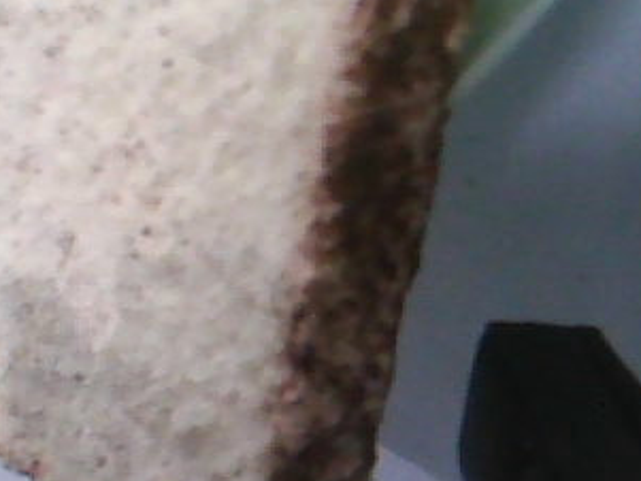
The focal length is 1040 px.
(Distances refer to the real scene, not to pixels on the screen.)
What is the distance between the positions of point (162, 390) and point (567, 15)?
0.207 feet

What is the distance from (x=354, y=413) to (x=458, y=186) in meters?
0.04

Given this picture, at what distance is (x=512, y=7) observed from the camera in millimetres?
116

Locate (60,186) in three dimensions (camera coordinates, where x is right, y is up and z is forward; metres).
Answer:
(-0.032, 0.007, 0.127)

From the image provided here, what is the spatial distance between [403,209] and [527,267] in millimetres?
32

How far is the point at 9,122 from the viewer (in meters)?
0.13

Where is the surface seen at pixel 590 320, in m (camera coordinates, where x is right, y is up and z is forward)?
(0.032, -0.009, 0.131)

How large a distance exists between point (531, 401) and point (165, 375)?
42 millimetres

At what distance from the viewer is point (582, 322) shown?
0.13 m

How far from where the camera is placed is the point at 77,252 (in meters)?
0.13

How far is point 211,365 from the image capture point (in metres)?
0.12

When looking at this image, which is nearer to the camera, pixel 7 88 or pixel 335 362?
pixel 335 362

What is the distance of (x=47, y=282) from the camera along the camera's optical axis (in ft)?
0.43

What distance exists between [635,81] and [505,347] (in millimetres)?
34

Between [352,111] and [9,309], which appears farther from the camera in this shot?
[9,309]

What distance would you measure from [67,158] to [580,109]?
0.06 meters

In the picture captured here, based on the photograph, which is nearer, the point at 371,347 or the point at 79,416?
the point at 371,347

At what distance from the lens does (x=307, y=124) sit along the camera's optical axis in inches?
3.94

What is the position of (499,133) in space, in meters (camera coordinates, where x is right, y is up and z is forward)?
(0.022, 0.013, 0.130)

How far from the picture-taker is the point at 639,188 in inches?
4.76

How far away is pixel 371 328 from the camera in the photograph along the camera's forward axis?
110 mm
